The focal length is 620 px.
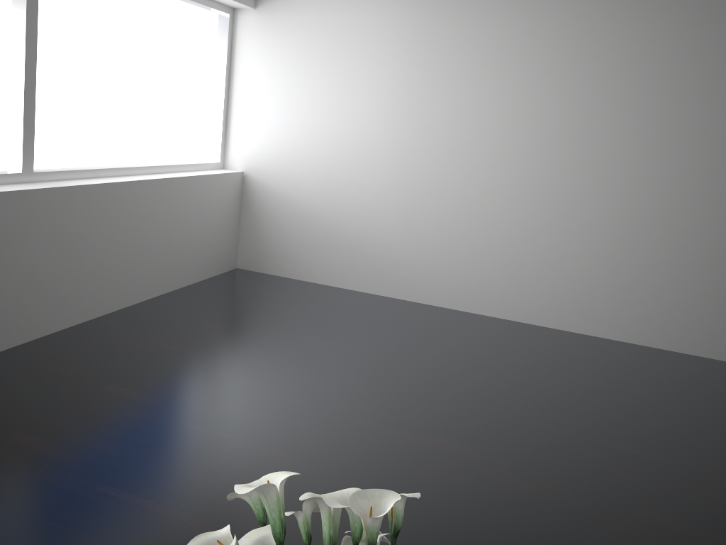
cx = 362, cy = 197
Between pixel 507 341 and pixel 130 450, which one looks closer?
pixel 130 450

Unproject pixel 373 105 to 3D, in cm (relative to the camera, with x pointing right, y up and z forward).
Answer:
(8, 74, 503)

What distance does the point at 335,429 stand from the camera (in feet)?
9.36

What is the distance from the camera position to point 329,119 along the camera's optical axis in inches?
203

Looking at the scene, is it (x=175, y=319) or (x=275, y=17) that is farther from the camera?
(x=275, y=17)

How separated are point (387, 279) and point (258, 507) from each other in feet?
12.9

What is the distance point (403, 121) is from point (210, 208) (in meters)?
1.71

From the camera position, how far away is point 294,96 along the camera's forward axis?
5.26 metres

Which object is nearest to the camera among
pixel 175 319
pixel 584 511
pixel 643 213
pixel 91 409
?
pixel 584 511

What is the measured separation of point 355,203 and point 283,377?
6.71 feet

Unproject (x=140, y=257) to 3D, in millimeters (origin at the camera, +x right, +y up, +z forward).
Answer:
(-1547, -414, 4330)

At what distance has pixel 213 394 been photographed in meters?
3.08

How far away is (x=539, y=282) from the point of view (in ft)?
15.4

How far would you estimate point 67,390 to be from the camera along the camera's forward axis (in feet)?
9.80

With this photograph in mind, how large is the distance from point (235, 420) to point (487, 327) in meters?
2.27

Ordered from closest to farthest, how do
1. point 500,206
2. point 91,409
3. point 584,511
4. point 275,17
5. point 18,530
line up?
point 18,530, point 584,511, point 91,409, point 500,206, point 275,17

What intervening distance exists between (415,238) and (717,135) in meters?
2.25

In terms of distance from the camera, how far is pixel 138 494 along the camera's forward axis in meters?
2.25

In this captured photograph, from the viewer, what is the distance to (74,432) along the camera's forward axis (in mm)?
2623

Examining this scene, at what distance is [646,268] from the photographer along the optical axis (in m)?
4.43

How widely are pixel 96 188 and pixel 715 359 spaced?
4.28m

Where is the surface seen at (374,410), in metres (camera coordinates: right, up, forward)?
(0.06, -1.05, 3.08)

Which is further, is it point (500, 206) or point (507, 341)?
point (500, 206)
